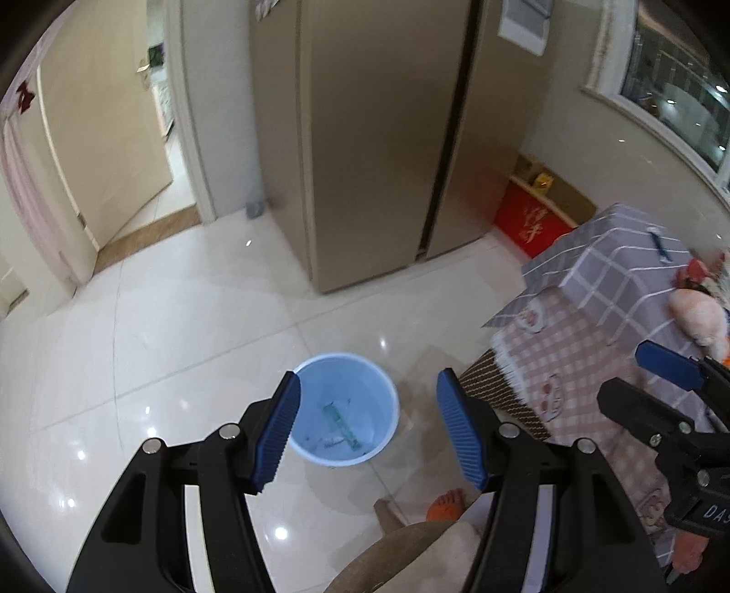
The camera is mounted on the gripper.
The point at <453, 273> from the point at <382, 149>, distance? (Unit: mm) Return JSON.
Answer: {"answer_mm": 651}
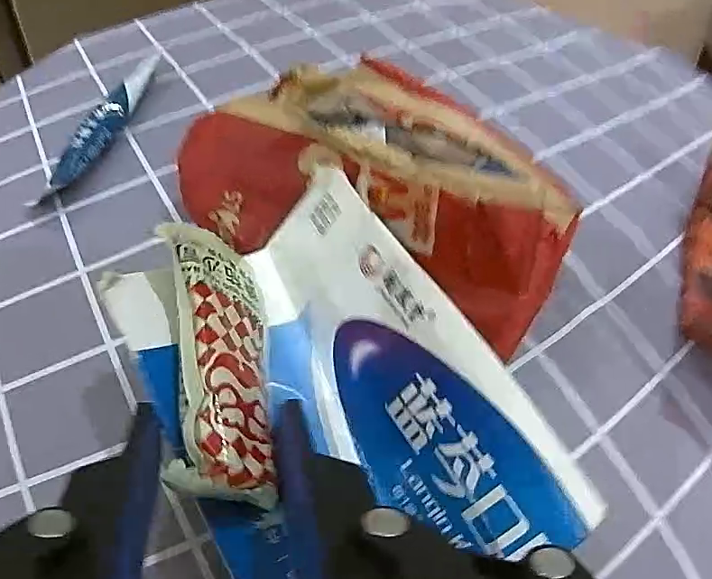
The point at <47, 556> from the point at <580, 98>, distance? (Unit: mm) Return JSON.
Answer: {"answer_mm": 288}
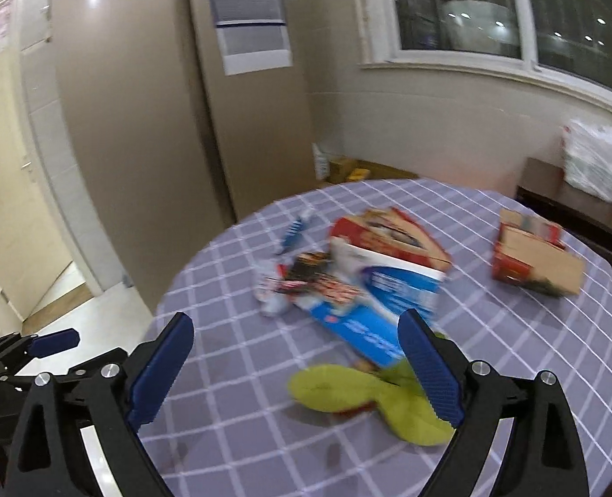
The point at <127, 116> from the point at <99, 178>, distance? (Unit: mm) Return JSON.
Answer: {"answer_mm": 202}
